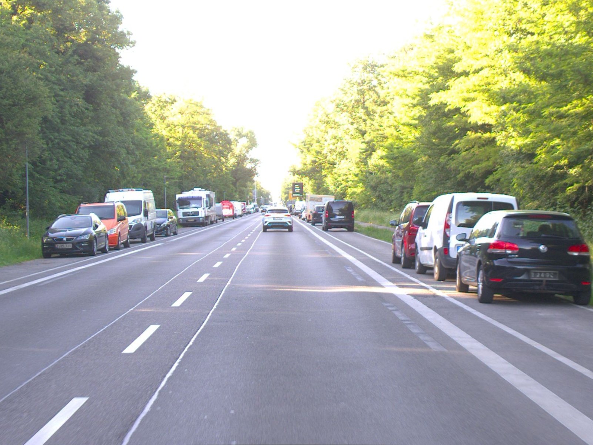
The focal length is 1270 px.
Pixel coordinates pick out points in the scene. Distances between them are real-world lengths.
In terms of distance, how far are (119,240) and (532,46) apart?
1613cm

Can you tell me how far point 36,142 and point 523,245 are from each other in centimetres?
3642

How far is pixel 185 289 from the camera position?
22.2 m

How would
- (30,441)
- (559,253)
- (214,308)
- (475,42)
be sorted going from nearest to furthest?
(30,441) → (214,308) → (559,253) → (475,42)

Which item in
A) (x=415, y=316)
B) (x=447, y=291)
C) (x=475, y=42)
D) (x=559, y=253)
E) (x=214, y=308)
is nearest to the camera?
(x=415, y=316)

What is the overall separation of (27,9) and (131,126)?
948cm

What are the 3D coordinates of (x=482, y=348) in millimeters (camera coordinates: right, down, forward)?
(1953, 1316, 13344)

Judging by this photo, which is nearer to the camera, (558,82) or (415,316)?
(415,316)

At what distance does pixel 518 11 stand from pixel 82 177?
30378mm

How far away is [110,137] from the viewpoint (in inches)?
3128

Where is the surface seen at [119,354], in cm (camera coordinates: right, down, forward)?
(-176, 131, 1267)

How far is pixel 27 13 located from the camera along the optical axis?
7291 cm

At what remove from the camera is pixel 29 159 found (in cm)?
6117

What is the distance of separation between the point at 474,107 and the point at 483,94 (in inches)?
111

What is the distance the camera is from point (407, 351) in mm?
13053

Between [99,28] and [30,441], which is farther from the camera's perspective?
[99,28]

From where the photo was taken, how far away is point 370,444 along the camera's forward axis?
7966 mm

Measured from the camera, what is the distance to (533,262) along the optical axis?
760 inches

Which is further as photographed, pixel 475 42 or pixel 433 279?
pixel 475 42

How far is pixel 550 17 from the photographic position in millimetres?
45440

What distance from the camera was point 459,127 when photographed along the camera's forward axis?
67.4m

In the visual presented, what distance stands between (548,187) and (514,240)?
3321cm

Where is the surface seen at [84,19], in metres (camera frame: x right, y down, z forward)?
(-13.04, -12.44, 78.13)
